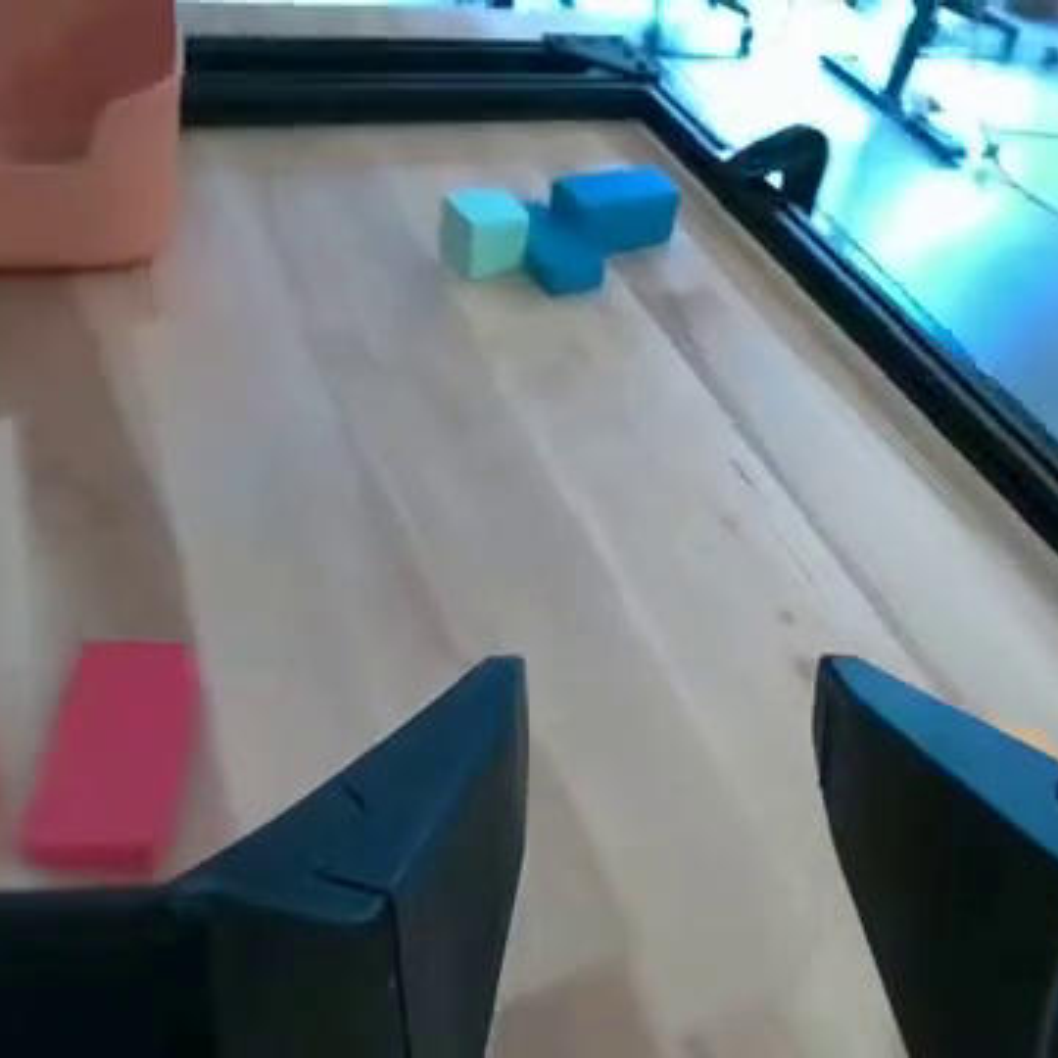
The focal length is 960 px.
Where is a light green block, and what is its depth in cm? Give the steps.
Pixel: (480, 218)
Edge pixels: (484, 189), (484, 277)
Size in the image = 277 - 189 = 88 px
Physical size: about 4.0 cm
Depth = focal length * physical size / size in the image = 960 * 4.0 / 88 = 43.6 cm
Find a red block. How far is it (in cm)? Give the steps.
Pixel: (110, 792)
Edge pixels: (90, 868), (140, 644)
Size in the image = sqrt((140 - 90)^2 + (868 - 644)^2) = 230 px
Physical size: about 6.0 cm
Depth = focal length * physical size / size in the image = 960 * 6.0 / 230 = 25.0 cm
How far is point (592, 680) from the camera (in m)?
0.30
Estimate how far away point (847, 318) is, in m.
0.48
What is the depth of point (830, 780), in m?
0.10
